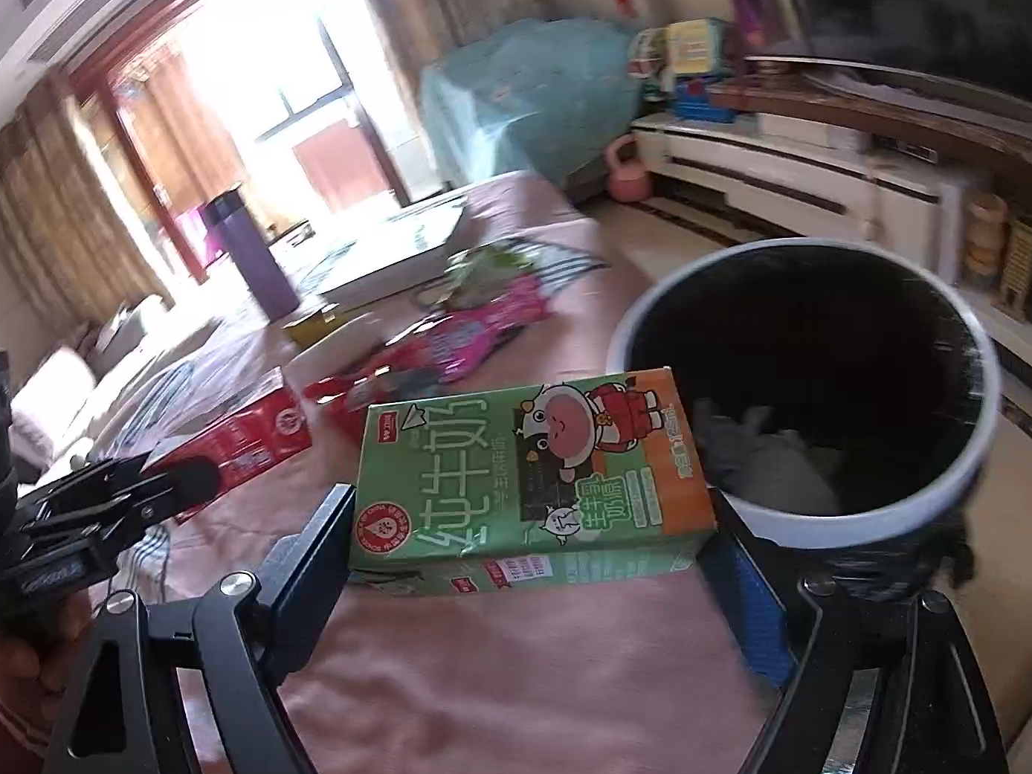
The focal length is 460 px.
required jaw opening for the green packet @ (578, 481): 5.0 cm
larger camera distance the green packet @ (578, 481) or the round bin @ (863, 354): the round bin
